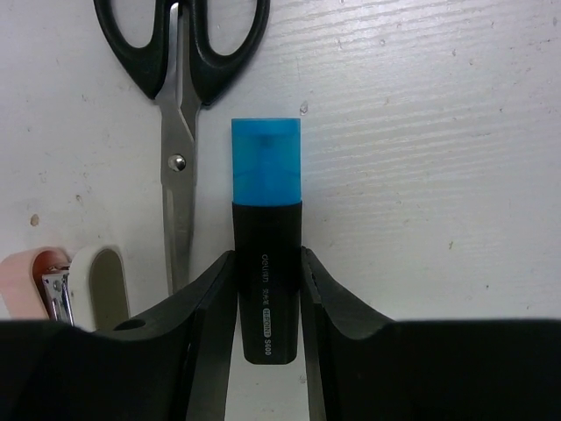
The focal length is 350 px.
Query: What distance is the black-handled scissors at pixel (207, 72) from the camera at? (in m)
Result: 0.128 metres
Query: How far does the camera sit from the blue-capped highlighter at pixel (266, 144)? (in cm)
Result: 12.0 centimetres
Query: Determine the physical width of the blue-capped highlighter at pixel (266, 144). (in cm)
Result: 2.6 centimetres
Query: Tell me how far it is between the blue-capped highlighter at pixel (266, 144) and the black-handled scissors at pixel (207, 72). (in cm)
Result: 3.7 centimetres
